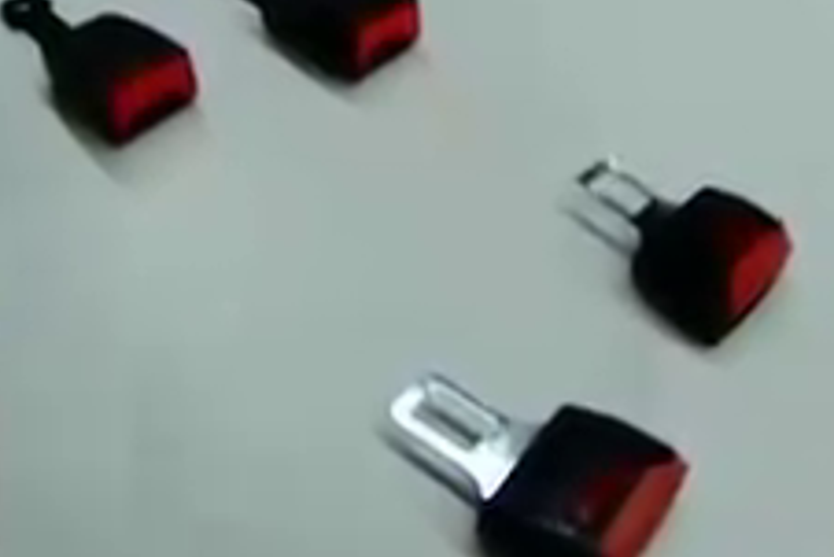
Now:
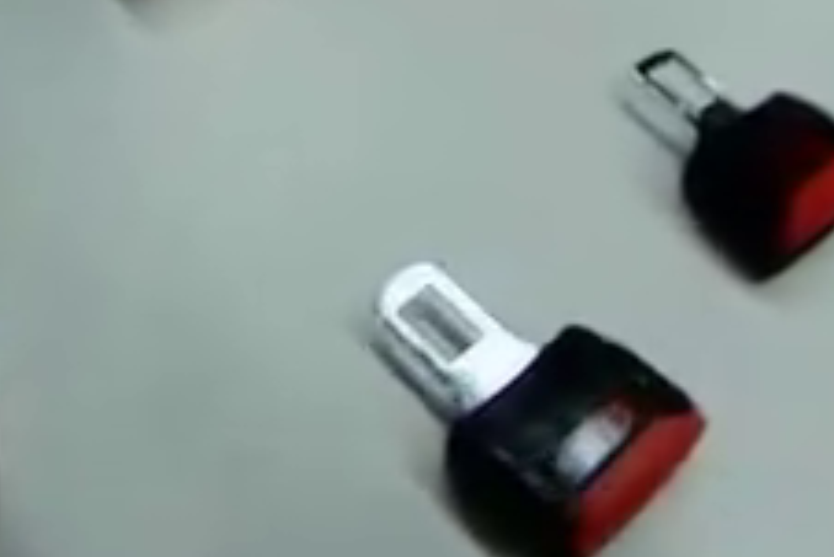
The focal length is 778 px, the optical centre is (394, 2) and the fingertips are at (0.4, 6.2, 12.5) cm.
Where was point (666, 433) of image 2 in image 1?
[658, 481]
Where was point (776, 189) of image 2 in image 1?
[716, 269]
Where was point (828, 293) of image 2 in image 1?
[768, 350]
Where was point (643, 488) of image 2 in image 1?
[646, 529]
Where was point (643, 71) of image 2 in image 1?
[584, 183]
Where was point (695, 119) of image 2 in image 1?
[636, 220]
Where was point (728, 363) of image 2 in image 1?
[695, 418]
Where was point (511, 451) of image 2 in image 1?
[538, 513]
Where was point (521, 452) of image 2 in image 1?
[548, 512]
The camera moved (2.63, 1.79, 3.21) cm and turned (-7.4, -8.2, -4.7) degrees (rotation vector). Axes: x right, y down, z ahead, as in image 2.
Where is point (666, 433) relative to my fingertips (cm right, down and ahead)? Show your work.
In image 1: (658, 481)
Lens distortion: too large to triangulate
Estimated depth ≈ 14.8 cm
Right of the camera ≈ 6.1 cm
Down from the camera ≈ 9.7 cm
Offset = (right, down, depth) − fingertips = (6.1, 9.7, 14.8) − (0.4, 6.2, 12.5) = (5.7, 3.5, 2.3) cm
Is that point where the fingertips would close? no
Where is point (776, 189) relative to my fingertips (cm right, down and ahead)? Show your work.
In image 1: (716, 269)
Lens distortion: too large to triangulate
Estimated depth ≈ 19.8 cm
Right of the camera ≈ 10.9 cm
Down from the camera ≈ 5.3 cm
Offset = (right, down, depth) − fingertips = (10.9, 5.3, 19.8) − (0.4, 6.2, 12.5) = (10.5, -0.9, 7.3) cm
Is that point where the fingertips would close? no
